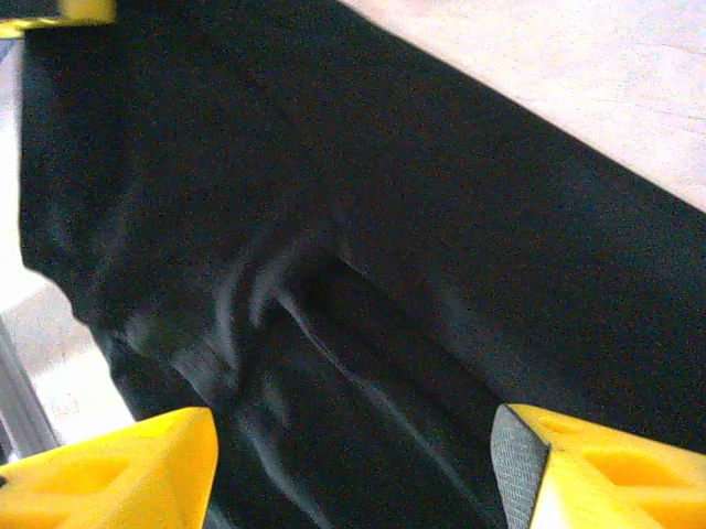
estimated depth of the spot at pixel (629, 95): 195 millimeters
depth of the spot at pixel (204, 216): 268 millimeters
less depth (the spot at pixel (180, 290) vs the spot at pixel (174, 462)): the spot at pixel (174, 462)
straight-line distance the spot at pixel (151, 373) to the spot at pixel (544, 301): 220 millimeters
measured depth of the spot at pixel (73, 212): 295 millimeters
